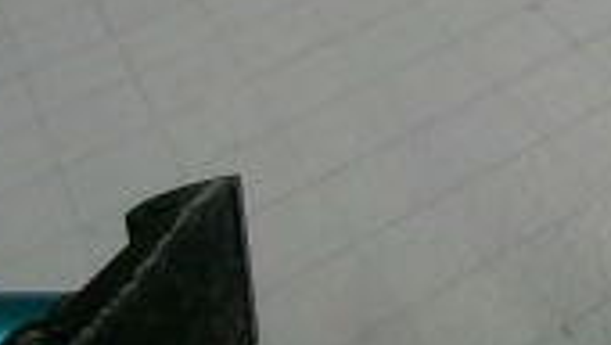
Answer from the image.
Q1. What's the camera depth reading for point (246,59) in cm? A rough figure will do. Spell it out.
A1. Twenty-one centimetres.

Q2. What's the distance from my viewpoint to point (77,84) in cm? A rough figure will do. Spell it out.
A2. Twenty-two centimetres.

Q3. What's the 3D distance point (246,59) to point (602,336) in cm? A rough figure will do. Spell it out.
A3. Eleven centimetres.

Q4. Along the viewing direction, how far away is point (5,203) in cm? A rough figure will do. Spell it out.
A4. Nineteen centimetres.

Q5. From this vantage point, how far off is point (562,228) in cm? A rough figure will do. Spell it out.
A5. Fifteen centimetres.

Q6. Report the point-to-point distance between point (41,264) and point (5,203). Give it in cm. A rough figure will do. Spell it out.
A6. Two centimetres.

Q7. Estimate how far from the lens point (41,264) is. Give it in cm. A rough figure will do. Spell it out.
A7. Eighteen centimetres.

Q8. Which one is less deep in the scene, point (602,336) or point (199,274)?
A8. Point (199,274).

